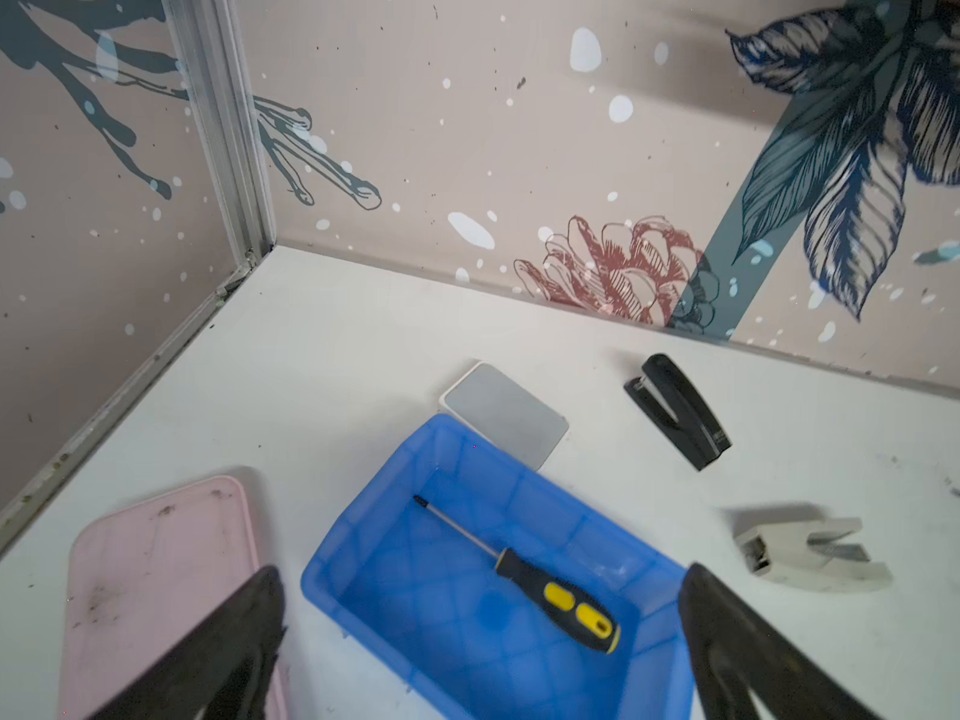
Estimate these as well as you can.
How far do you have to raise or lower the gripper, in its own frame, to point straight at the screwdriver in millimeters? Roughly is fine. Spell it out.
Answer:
one hundred fifty-two millimetres down
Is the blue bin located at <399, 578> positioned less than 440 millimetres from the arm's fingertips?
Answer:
yes
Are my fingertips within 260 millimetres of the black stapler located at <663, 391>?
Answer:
no
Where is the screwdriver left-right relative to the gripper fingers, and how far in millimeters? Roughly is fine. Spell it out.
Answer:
fifty-five millimetres to the right
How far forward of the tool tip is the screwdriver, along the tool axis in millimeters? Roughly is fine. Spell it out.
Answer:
ninety-three millimetres
